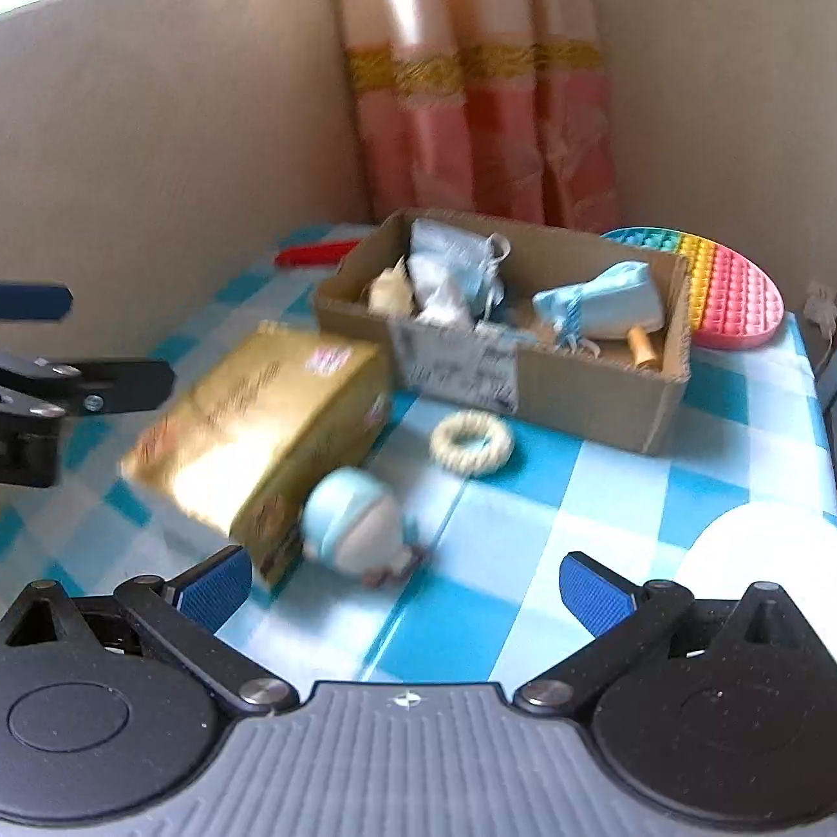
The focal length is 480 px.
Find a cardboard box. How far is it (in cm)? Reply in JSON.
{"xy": [601, 399], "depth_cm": 24.2}
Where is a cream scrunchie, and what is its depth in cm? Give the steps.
Position in the image: (479, 425)
Endpoints: (430, 443), (513, 443)
Size in the image = 513 - 430 = 83 px
Physical size ≈ 4.6 cm
Depth = focal length × physical size / size in the image = 480 × 4.6 / 83 = 26.6 cm
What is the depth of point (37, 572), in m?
0.251
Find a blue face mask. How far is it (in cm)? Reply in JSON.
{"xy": [440, 248], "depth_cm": 32.7}
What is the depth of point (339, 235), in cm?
50.7
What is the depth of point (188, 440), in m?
0.225
